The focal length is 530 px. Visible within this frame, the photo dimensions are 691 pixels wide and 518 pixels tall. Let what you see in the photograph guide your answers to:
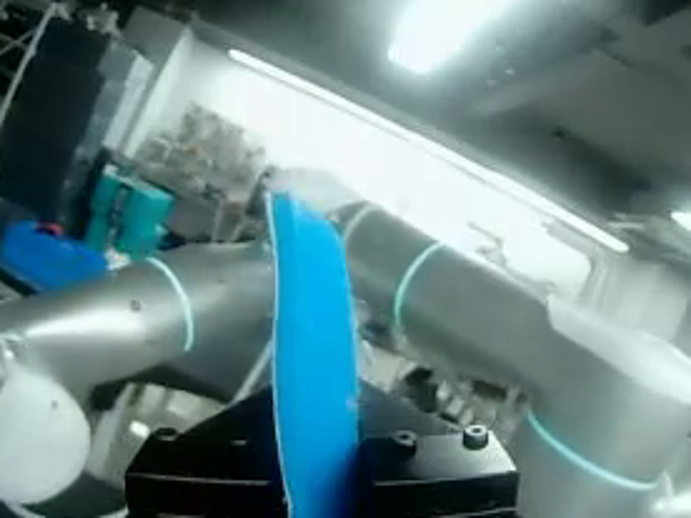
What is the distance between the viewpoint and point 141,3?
5245mm

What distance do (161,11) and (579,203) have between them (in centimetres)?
519.4

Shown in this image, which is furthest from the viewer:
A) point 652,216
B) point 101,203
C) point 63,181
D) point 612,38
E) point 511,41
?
point 652,216

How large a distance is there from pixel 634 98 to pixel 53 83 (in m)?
4.094

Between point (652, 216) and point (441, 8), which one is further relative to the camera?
point (652, 216)

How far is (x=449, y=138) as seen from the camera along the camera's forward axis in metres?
5.372

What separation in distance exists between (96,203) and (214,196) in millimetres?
3329

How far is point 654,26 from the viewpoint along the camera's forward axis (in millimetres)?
2420

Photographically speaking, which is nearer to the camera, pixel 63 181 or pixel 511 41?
pixel 63 181

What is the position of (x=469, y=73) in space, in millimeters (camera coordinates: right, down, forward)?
(1207, -1749, 4760)

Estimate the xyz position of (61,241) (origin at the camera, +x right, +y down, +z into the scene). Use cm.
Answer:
(-86.9, -3.5, 146.0)

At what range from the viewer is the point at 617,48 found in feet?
9.395

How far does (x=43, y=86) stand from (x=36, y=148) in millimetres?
236

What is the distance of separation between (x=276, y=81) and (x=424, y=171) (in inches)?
72.92

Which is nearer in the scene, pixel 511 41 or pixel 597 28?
pixel 597 28

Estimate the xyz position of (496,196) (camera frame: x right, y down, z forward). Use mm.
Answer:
(1650, -654, 5568)

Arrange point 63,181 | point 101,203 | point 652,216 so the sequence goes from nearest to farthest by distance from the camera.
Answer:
point 63,181 → point 101,203 → point 652,216

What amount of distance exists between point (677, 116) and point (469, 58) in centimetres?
195.1

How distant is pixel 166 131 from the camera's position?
17.718 feet

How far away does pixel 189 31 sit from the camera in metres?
5.340

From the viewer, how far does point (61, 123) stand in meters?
1.658

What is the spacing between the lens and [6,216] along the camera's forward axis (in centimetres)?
165.5

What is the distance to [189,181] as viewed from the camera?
5.281 m
